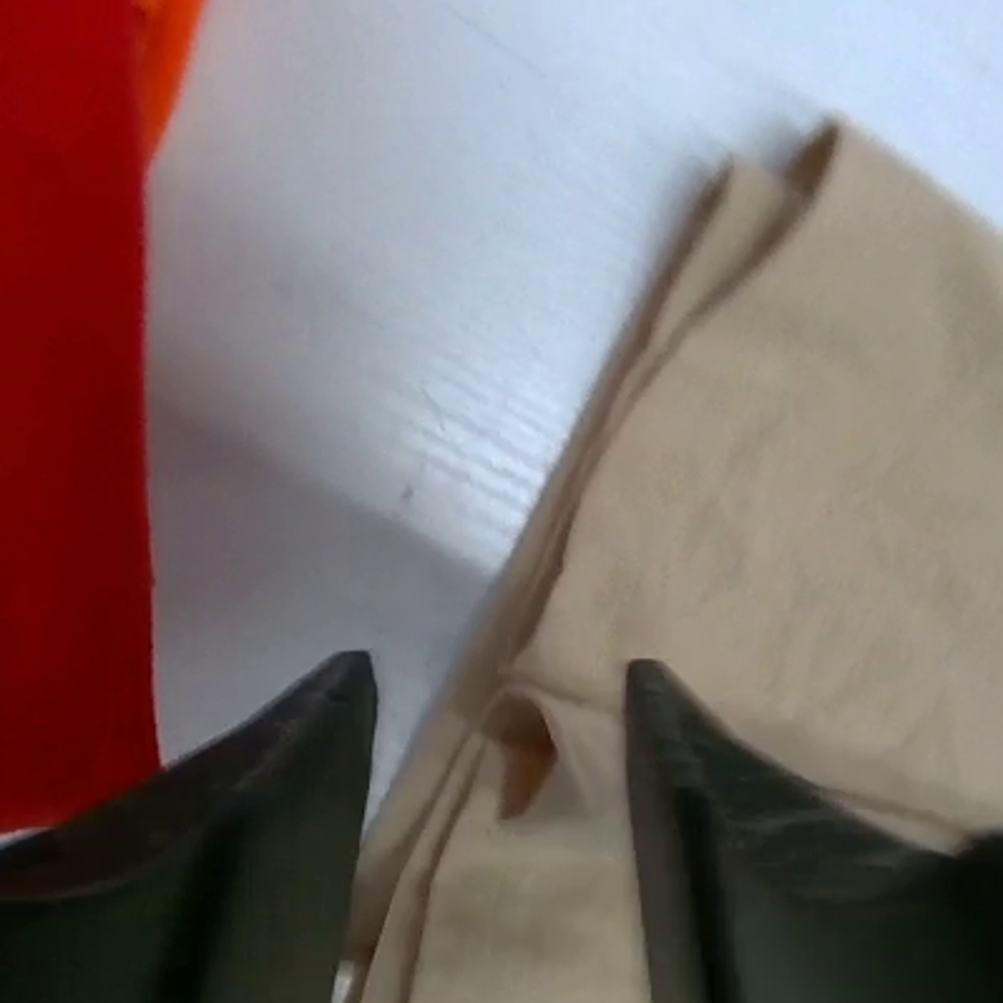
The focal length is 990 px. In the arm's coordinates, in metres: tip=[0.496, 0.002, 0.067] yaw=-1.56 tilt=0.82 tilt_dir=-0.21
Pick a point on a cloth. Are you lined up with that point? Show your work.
Cloth: at (878, 483)
Going straight down, the gripper lands at: (450, 629)
Gap right in the picture ≈ 0.091 m
Gap up in the picture ≈ 0.029 m
Picture right, in the arm's axes = (cos(yaw), sin(yaw)) = (cos(-1.56), sin(-1.56)) = (0.011, -1.000)
Picture up, in the arm's axes = (-sin(yaw), cos(yaw)) = (1.000, 0.011)
Move = gap right × picture right + gap up × picture up = 0.091 × (0.011, -1.000) + 0.029 × (1.000, 0.011) = (0.030, -0.091) m
New position = tip + move = (0.496, 0.002) + (0.030, -0.091) = (0.526, -0.089) m
Distance to move = √(0.030² + (-0.091)²) = 0.096 m
Lined up (within 0.02 m)? 0.096 ≥ 0.02, so no
